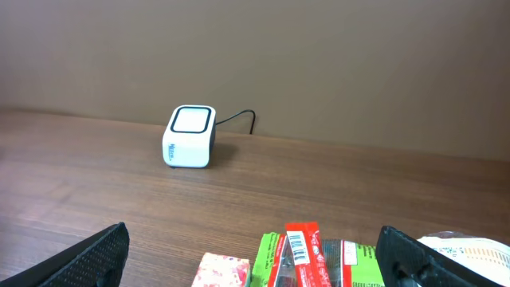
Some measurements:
What distance lies between the scanner at (190, 136) and the tips of the gripper? Give it in cm. Digits only. 40.6
